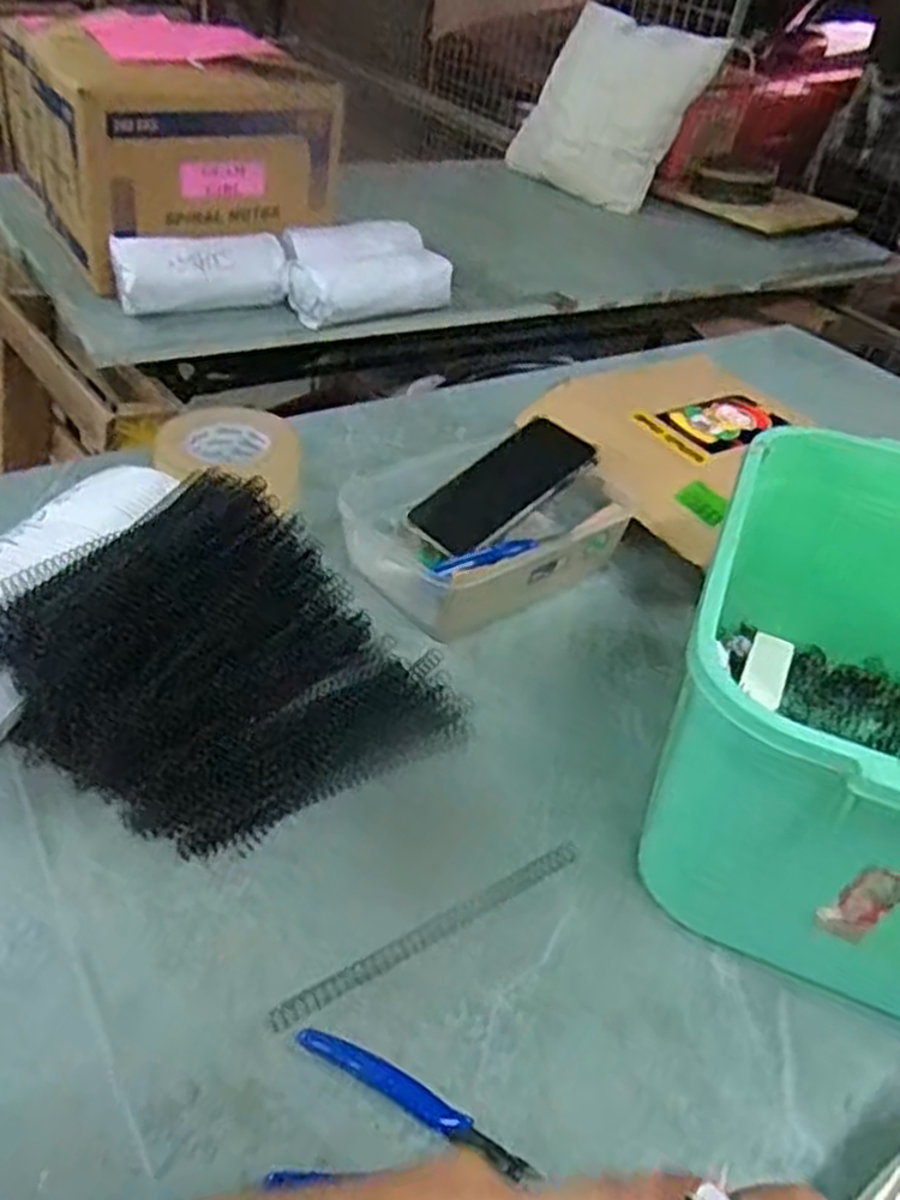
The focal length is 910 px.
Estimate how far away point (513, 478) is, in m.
0.77
